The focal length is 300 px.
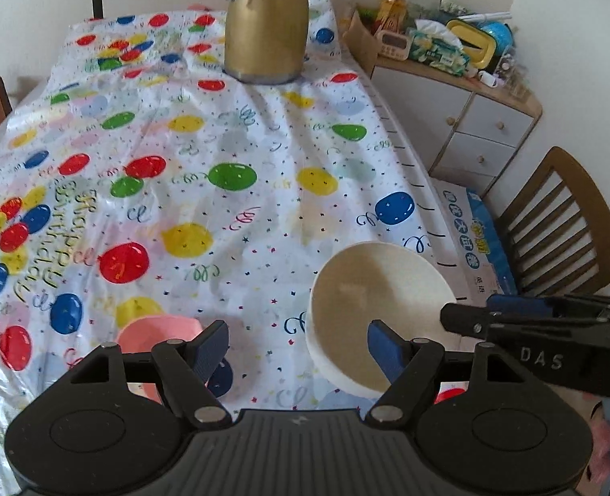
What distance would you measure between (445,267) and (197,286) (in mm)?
241

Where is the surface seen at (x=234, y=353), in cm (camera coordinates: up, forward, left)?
(-8.0, 21.5, 5.3)

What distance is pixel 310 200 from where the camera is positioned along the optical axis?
31.1cm

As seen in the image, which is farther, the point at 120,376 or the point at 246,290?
the point at 246,290

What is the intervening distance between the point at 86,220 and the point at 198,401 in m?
0.288

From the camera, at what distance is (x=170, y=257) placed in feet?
0.816

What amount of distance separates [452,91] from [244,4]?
0.538 metres

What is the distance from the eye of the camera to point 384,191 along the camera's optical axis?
0.333 metres

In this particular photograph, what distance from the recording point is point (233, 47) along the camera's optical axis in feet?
1.344

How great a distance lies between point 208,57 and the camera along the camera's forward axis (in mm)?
478

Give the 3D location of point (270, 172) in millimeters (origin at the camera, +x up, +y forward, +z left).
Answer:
(83, 324, 38)

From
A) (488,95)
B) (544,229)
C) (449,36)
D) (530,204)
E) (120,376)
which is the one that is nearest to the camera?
(120,376)

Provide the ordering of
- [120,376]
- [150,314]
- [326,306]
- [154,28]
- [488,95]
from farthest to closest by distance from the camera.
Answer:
[488,95]
[154,28]
[150,314]
[326,306]
[120,376]

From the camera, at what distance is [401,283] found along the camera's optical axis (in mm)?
226

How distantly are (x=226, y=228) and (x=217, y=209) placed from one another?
2.6 centimetres

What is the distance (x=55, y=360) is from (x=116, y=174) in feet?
0.708

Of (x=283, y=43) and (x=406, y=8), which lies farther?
(x=406, y=8)

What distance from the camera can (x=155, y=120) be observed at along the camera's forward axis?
35.7 cm

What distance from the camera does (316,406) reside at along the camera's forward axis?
202 mm

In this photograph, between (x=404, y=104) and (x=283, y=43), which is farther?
(x=404, y=104)

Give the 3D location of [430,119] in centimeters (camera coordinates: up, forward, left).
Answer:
(33.6, 69.1, -33.0)

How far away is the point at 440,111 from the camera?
66.9 centimetres

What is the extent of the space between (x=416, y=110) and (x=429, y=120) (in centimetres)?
5.8
